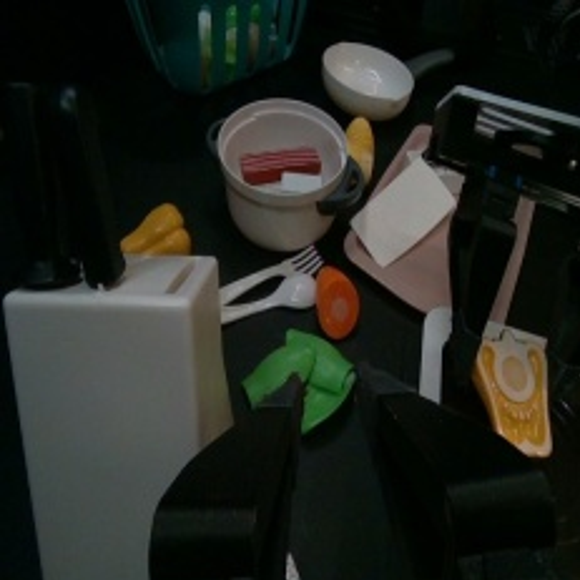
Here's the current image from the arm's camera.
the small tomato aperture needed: 3.1 cm
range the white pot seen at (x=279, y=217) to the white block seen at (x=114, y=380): 18.2 cm
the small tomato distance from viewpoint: 28.4 cm
